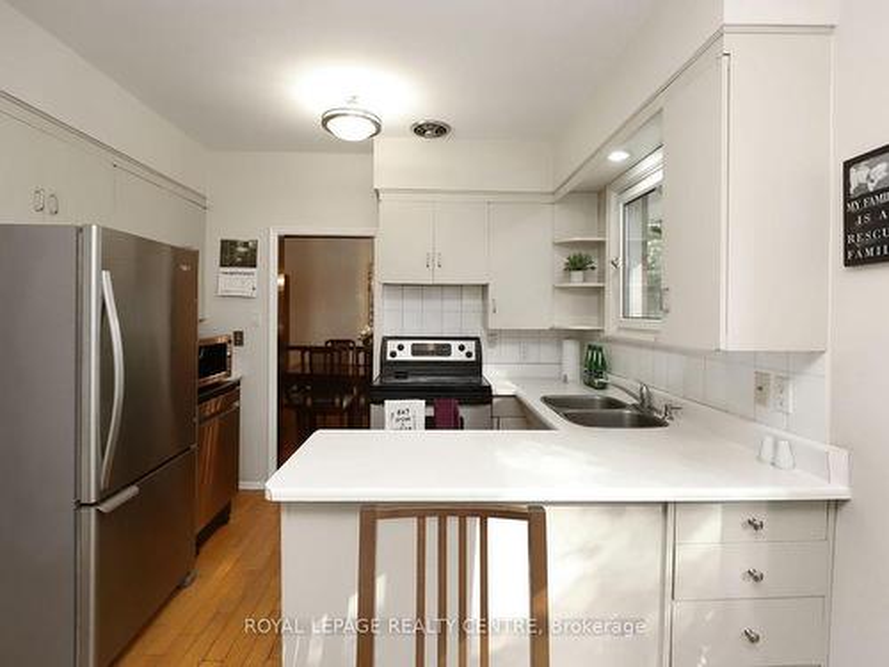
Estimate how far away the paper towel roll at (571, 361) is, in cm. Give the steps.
Opposite edges: (571, 339), (571, 383)
Physical size ≈ 29.1 cm
Size in the image = 383 - 339 = 44 px
Focal length ≈ 490 px
Distance = focal length * physical size / size in the image = 490 * 29.1 / 44 = 324.1 cm
